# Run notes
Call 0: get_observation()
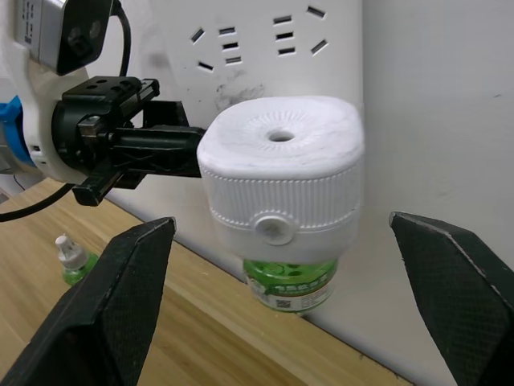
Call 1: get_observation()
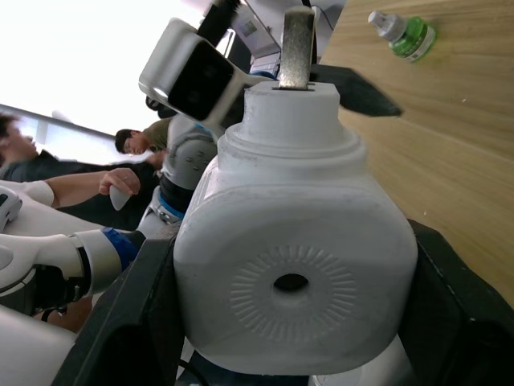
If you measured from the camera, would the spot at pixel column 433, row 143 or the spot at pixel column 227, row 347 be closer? The spot at pixel column 227, row 347.
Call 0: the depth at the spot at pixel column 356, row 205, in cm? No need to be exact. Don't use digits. Ten centimetres.
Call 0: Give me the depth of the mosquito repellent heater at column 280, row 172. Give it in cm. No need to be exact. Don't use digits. Nine centimetres.
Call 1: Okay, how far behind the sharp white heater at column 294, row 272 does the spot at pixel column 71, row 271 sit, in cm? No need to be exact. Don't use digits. Twenty-one centimetres.
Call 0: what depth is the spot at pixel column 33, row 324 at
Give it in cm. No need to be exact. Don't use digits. Thirty-five centimetres.
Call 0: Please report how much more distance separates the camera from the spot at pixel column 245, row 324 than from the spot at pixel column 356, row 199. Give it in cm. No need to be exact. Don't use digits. Twenty-four centimetres.
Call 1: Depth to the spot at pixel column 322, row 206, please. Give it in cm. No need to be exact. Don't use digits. Six centimetres.
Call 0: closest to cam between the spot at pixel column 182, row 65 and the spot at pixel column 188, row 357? The spot at pixel column 182, row 65.
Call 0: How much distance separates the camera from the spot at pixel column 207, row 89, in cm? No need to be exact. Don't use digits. Fifteen centimetres.
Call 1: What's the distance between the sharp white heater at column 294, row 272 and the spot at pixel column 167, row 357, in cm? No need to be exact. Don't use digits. Three centimetres.
